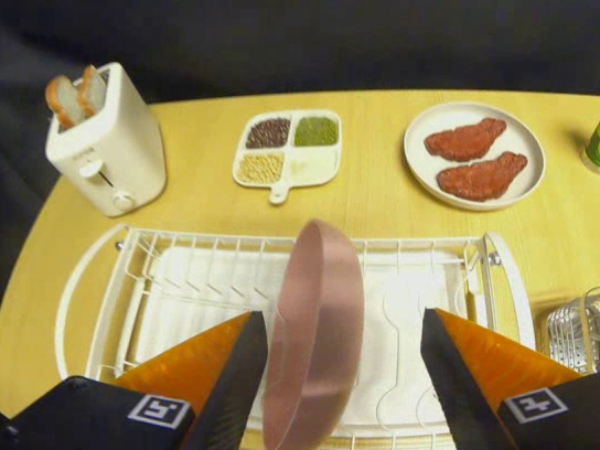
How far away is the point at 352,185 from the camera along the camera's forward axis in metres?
0.455

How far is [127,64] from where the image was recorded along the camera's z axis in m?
0.576

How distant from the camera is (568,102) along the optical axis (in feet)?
1.530

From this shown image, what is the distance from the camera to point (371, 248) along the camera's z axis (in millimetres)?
387

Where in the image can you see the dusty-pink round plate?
[318,335]

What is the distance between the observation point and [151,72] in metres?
0.594

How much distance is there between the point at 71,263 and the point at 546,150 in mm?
730

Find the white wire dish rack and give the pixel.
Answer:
(205, 295)

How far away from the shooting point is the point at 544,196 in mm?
386

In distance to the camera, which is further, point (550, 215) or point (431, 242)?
point (550, 215)

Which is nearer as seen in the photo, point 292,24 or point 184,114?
point 292,24

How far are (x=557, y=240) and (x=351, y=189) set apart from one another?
271 millimetres

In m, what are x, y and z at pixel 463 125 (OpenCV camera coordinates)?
(0.236, -0.162, 0.464)

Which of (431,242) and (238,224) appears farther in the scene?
(238,224)

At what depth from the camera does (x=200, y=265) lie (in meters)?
0.418

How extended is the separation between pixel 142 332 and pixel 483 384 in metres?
0.394

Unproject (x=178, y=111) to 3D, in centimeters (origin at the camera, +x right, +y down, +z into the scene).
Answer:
(-23.4, -23.2, 62.0)

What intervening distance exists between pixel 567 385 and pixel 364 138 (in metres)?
0.475

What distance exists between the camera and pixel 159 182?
48.9 centimetres
